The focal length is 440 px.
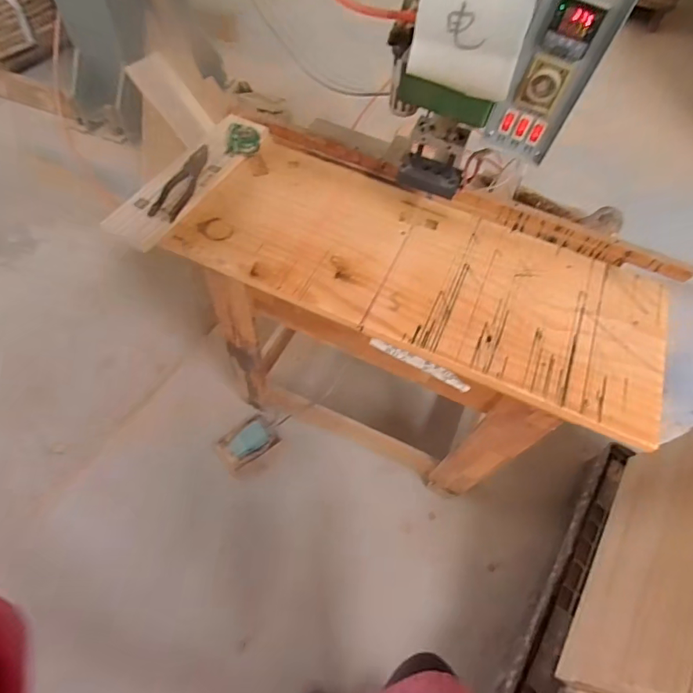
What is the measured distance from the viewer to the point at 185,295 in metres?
1.399

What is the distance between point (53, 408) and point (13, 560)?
16.67 inches

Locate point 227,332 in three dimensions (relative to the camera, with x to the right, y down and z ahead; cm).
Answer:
(-28.5, -3.3, 104.2)

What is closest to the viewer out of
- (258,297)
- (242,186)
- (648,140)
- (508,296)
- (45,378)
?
(508,296)

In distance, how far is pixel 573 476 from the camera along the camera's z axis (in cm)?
137.6

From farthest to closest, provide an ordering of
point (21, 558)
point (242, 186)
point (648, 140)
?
point (648, 140)
point (21, 558)
point (242, 186)

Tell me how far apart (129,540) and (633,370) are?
51.38 inches

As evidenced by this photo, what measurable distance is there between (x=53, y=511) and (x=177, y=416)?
0.399 meters

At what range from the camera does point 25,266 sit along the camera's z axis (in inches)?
57.29

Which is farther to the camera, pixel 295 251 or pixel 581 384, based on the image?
pixel 295 251

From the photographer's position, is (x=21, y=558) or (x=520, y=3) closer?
(x=520, y=3)

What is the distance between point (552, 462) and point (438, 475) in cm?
44.3

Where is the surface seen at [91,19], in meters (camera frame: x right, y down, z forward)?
(-0.749, -0.963, 1.285)

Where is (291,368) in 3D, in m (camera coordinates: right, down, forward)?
(-0.182, 0.072, 1.452)

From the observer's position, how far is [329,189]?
795mm

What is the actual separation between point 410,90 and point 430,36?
0.230ft

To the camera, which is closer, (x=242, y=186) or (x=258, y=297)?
(x=242, y=186)

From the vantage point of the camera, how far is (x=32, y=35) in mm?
1524

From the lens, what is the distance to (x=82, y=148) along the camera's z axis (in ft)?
5.043

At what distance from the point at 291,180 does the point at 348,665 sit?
1.192m

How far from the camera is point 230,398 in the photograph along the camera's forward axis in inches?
55.78

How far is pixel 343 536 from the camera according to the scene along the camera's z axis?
1302mm

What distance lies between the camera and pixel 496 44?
0.475m
